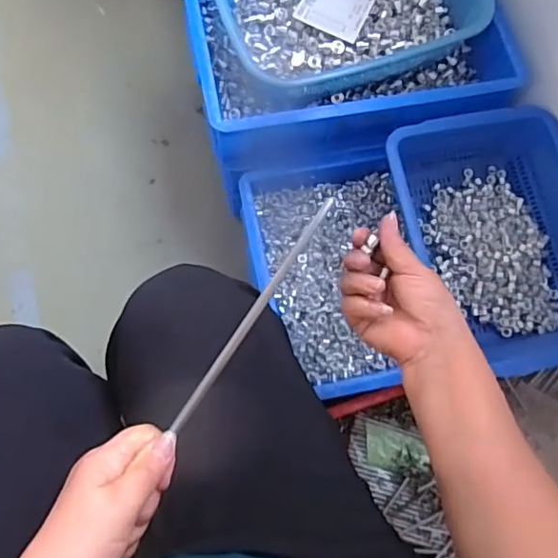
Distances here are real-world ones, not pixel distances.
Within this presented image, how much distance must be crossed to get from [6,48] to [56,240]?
0.37 metres

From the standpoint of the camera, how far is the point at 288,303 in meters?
0.73

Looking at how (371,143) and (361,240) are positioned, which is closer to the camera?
(361,240)

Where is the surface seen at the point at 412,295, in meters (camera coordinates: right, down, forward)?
(0.108, 0.012, 0.454)

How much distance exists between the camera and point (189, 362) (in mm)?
487

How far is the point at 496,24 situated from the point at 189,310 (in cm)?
55.2

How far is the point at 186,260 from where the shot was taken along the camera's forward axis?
0.93 m

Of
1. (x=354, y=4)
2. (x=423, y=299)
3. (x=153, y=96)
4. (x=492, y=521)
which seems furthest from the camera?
(x=153, y=96)

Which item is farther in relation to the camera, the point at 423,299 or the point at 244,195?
the point at 244,195

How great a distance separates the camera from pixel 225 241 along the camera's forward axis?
0.93 m

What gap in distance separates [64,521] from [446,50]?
0.71 m

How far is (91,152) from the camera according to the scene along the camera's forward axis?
0.96 meters

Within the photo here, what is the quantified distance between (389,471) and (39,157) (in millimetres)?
749

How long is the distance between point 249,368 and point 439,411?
0.17 metres

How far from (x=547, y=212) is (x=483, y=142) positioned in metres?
0.13

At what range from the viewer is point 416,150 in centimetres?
76.4

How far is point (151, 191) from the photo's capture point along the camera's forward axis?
3.111 feet

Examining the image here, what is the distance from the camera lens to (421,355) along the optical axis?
449 millimetres

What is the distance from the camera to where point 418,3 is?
0.75 meters

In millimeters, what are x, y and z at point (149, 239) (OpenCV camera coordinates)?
(-222, -69, 928)

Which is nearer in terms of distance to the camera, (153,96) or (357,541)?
(357,541)

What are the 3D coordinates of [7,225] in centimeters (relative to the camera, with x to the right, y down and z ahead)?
(-46.6, -9.4, 92.2)

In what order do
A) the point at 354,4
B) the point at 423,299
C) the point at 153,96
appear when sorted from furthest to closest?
the point at 153,96 > the point at 354,4 > the point at 423,299
